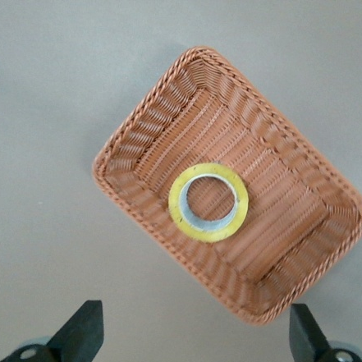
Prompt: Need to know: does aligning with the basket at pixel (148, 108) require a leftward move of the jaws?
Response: Yes

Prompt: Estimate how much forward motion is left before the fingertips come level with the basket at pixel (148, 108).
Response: The basket at pixel (148, 108) is 28.0 cm ahead.

